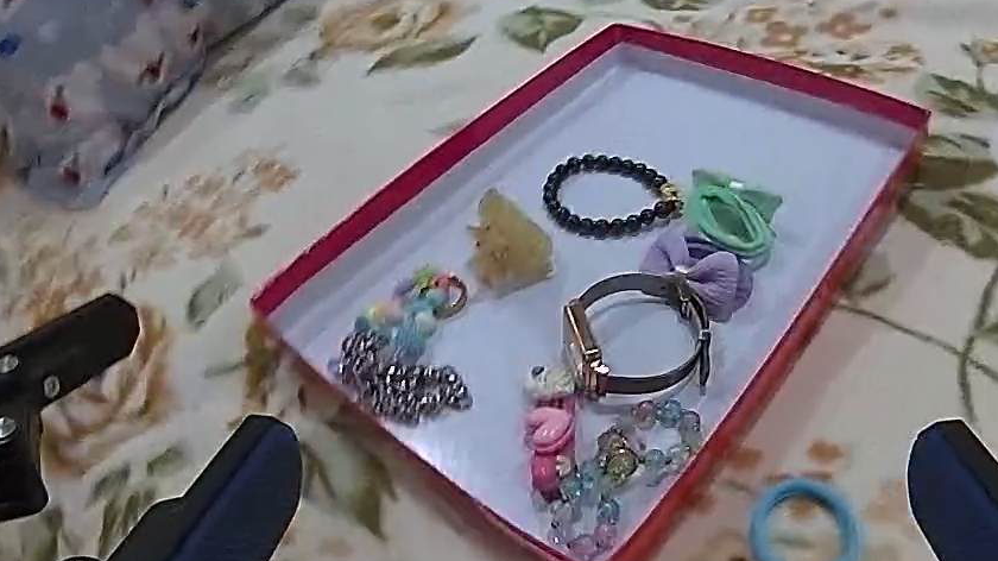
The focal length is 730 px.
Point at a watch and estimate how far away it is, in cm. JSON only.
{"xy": [667, 288], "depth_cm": 31.1}
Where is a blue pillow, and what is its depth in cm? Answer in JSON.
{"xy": [73, 19], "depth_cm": 50.2}
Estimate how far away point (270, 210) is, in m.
0.446
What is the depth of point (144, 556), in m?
0.071
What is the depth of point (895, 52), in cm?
44.9
